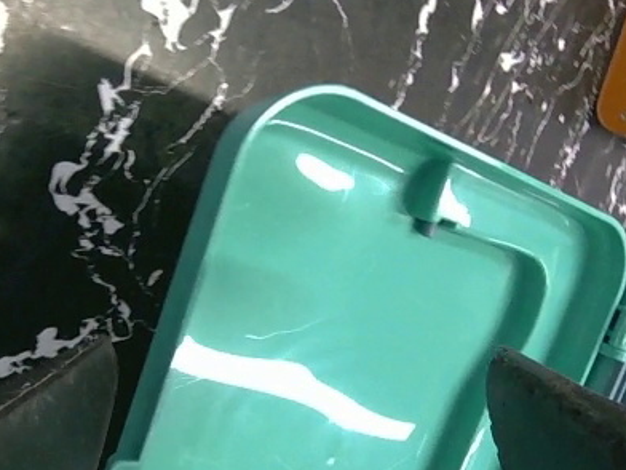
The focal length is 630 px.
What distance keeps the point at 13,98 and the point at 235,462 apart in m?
0.124

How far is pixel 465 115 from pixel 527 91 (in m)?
0.059

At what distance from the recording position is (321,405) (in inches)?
7.62

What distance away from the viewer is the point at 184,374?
0.164m

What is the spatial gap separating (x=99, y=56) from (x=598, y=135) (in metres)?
0.368

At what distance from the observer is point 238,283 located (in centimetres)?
17.1

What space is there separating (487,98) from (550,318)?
0.157 meters

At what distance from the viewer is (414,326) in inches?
8.04

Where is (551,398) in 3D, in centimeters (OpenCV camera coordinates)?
(4.1, 2.8, 10.6)

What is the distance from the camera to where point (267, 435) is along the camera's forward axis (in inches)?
7.35

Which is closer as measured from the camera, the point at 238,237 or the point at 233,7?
the point at 238,237

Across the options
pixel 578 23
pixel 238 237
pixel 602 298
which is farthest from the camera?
pixel 578 23

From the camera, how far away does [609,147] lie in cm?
46.6

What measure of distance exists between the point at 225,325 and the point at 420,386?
0.259ft

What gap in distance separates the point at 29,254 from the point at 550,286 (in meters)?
0.175

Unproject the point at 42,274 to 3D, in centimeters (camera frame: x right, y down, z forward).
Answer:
(-8.8, 1.3, 20.1)

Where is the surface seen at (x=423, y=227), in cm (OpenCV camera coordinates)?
(3.4, -0.2, 19.3)

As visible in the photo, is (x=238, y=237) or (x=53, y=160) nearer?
(x=238, y=237)

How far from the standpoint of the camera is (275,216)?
6.81 inches

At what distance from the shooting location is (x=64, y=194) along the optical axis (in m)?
0.199

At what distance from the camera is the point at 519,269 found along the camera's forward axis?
0.717ft

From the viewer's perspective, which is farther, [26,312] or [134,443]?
[26,312]

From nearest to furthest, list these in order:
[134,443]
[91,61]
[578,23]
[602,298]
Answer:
[134,443], [91,61], [602,298], [578,23]
